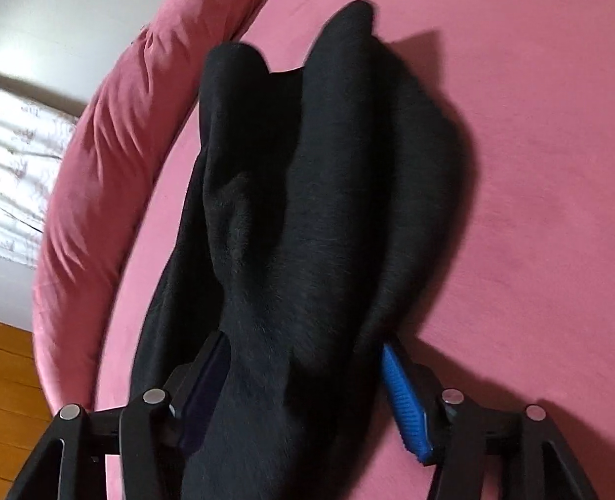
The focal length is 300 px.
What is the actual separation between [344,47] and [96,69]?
263.3cm

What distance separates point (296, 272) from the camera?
13.3 centimetres

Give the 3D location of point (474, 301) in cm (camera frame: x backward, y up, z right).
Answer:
(-10.1, -1.9, 6.3)

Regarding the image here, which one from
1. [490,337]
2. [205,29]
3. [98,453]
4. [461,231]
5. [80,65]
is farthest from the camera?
[80,65]

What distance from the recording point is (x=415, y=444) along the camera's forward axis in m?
0.064

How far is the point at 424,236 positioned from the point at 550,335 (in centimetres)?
6.3

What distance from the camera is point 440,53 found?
0.141 m

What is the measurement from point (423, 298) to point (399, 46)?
0.547 feet

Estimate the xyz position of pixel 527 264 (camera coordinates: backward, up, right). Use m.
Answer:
(-0.090, -0.005, 0.080)

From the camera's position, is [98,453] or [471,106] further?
[471,106]

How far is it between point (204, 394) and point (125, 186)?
1.799 ft

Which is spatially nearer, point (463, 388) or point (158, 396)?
point (158, 396)

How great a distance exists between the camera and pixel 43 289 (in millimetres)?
483

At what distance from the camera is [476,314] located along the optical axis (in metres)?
0.099

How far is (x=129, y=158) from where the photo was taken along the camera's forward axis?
0.485m

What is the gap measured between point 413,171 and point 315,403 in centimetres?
10.6

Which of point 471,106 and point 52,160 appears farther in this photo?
point 52,160

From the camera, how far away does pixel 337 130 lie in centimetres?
13.3

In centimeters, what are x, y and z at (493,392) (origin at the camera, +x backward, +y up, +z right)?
(-8.5, -5.0, 6.6)

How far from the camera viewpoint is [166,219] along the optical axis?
39.1 centimetres

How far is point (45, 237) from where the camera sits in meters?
0.477

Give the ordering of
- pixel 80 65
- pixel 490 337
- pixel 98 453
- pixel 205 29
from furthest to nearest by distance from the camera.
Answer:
pixel 80 65 → pixel 205 29 → pixel 490 337 → pixel 98 453

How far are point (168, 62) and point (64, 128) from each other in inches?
80.59
